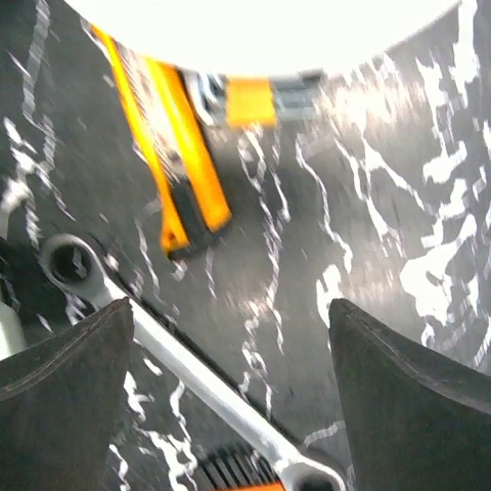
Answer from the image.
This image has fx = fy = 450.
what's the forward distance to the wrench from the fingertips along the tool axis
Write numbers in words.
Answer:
seven centimetres
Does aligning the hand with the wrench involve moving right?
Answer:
nope
